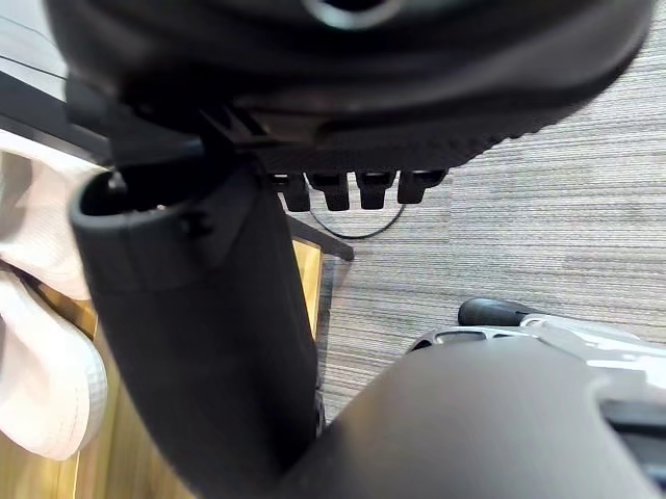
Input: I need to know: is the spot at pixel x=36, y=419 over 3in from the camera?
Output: Yes.
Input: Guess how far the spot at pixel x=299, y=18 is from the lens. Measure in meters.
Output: Around 0.037m.
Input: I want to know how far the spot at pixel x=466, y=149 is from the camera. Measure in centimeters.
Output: Around 6.2cm.
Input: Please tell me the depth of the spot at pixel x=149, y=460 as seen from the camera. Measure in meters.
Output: Around 0.266m.
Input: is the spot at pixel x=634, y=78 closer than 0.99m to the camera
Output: Yes.
